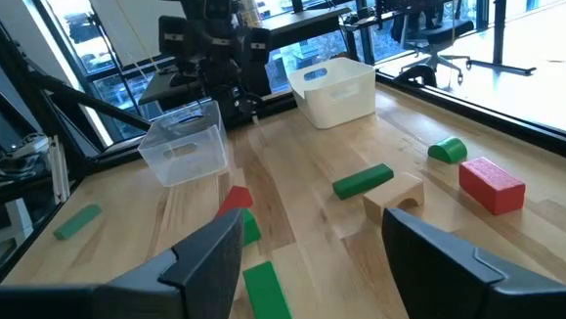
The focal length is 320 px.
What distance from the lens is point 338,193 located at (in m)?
0.400

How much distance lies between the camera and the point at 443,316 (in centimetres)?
7.2

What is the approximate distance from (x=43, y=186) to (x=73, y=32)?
3.118 meters

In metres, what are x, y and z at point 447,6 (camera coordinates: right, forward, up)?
(1.568, 3.007, 1.459)

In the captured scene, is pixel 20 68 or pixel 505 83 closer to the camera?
pixel 20 68

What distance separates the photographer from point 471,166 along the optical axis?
1.117 feet

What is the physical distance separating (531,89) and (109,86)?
3869mm

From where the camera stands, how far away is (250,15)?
1.161 meters

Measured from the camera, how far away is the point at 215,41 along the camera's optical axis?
1.805 feet

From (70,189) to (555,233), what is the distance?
32.13 inches

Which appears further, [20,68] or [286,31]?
[286,31]

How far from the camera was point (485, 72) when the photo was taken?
9.730 feet

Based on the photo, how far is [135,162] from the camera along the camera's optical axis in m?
0.726

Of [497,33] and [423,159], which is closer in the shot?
[423,159]

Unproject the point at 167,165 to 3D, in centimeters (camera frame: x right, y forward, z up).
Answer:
(-19.6, 54.3, -1.1)

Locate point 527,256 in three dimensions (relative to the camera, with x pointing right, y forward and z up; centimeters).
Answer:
(20.8, 26.2, -8.3)

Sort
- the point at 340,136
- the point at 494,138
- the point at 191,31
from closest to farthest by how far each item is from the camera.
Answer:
the point at 494,138 < the point at 191,31 < the point at 340,136

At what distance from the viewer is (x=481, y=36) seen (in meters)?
3.464

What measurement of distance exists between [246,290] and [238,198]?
0.146 meters

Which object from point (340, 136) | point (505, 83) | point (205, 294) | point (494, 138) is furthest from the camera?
point (505, 83)

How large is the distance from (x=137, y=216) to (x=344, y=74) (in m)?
0.519

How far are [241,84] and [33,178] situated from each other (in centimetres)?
54.4

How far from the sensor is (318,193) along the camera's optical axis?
16.79 inches
